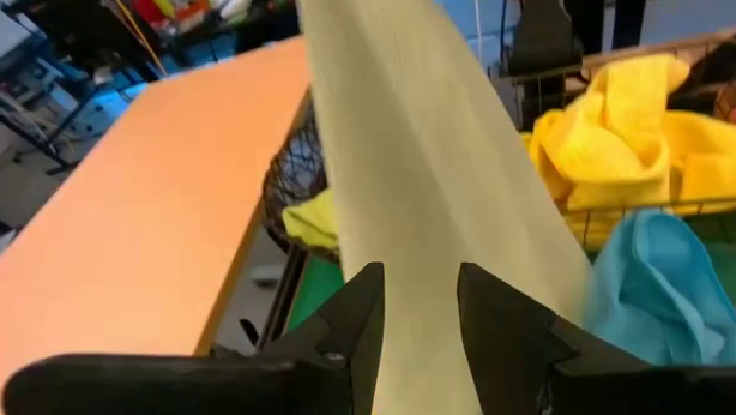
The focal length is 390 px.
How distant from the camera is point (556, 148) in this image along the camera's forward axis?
38.1 cm

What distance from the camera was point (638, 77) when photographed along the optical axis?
1.265 ft

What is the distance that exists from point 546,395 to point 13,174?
4711mm

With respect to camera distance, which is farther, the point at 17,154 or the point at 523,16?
the point at 17,154

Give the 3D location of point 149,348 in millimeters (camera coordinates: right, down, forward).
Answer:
(-323, 208, 570)

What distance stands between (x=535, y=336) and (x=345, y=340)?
3.1cm

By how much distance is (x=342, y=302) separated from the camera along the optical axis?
0.078 m

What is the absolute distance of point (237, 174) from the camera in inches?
30.67

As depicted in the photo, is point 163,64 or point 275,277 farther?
point 163,64

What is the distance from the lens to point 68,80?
3.550 meters

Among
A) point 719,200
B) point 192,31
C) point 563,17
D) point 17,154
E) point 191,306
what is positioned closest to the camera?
point 719,200

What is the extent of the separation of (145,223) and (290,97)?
410mm

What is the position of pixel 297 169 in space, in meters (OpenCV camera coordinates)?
(-0.113, -0.061, 0.632)

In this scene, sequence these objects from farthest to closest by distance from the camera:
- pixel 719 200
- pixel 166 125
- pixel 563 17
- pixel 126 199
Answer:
1. pixel 166 125
2. pixel 126 199
3. pixel 563 17
4. pixel 719 200

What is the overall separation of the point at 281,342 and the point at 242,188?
0.714 metres

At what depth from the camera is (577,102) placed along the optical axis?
1.311 feet

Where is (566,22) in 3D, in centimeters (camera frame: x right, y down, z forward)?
(24.6, -23.0, 47.6)

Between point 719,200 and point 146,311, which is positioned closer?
point 719,200

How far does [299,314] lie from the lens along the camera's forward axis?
20.99 inches

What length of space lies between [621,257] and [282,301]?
410 mm

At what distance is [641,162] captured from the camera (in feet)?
1.183

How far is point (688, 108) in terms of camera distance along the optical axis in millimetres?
453

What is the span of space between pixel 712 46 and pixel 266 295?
0.652 m
